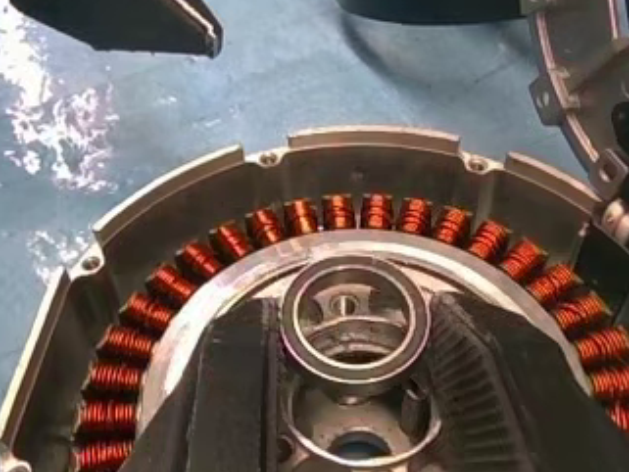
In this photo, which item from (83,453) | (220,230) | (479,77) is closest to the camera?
(83,453)

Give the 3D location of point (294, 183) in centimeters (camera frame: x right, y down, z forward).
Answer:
(-0.3, -0.9, 13.2)

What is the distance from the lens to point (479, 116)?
0.585 ft

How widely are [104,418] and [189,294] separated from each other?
2.3 centimetres

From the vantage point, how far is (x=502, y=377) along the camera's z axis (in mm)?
80

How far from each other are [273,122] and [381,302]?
86 mm

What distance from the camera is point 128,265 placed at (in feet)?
0.400

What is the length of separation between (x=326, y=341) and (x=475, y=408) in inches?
0.96

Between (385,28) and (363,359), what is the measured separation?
0.124 m

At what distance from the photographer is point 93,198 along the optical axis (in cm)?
16.8

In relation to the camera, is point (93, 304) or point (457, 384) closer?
point (457, 384)

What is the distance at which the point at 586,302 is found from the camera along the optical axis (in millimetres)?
116

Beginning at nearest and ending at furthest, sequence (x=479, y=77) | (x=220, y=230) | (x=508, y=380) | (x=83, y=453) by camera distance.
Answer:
(x=508, y=380) → (x=83, y=453) → (x=220, y=230) → (x=479, y=77)

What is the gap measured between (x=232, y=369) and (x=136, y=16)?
0.088 meters

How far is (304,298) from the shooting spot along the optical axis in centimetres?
10.2

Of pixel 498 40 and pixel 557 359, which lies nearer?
pixel 557 359

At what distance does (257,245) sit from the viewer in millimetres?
127

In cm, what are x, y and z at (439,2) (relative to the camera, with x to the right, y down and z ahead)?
(2.8, -5.2, 17.5)

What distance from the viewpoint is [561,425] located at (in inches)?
2.85

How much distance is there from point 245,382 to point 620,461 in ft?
0.114

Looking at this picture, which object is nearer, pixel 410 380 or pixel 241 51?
pixel 410 380

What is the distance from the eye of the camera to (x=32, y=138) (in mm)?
182

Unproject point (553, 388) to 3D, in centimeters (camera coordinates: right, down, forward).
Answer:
(2.3, 1.5, 7.7)
